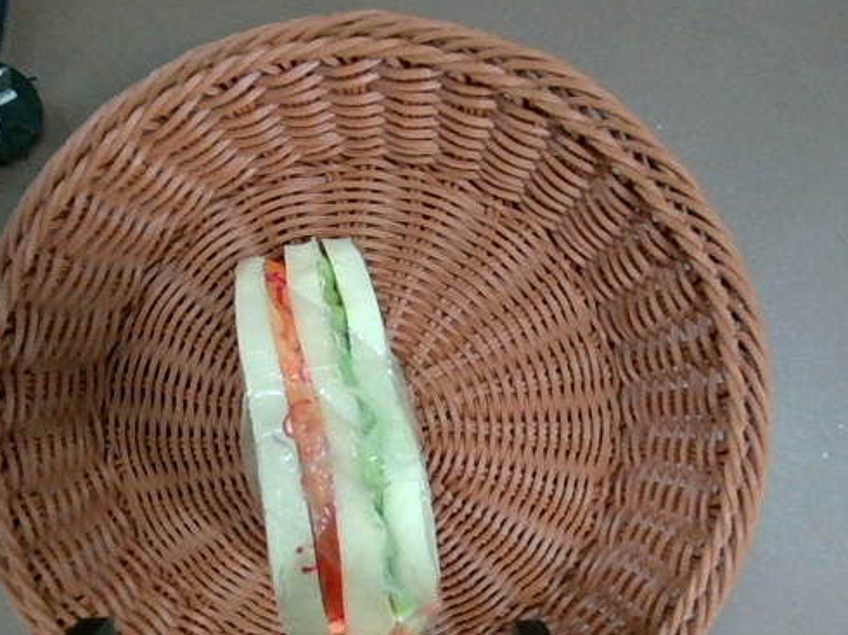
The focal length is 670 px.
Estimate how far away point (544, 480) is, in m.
0.280
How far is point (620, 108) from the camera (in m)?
0.219
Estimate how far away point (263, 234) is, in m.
0.269
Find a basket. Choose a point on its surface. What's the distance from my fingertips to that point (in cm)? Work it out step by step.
Where the fingertips would meet: pixel (318, 632), depth ≈ 16.3 cm
Basket: pixel (591, 338), depth ≈ 27.2 cm
Ahead = object depth − fingertip depth = 27.2 − 16.3 = 10.9 cm
Right of the fingertips ≈ 10.3 cm
Down from the fingertips ≈ -8.5 cm
Distance = √(ahead² + right² + down²) = √(10.9² + 10.3² + (-8.5)²) = 17.2 cm
